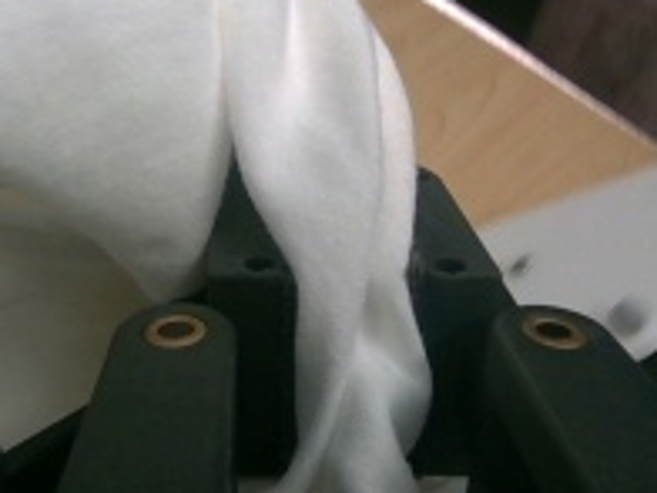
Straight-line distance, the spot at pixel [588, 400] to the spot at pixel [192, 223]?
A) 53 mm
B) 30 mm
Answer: A
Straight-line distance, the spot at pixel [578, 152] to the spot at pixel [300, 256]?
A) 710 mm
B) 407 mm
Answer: B
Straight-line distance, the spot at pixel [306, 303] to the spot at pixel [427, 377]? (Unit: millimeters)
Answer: 17 mm
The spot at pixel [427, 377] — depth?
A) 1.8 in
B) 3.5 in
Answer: B
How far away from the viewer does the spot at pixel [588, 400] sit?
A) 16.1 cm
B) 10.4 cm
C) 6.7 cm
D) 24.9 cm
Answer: C
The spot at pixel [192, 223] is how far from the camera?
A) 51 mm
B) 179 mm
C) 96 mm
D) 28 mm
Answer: C
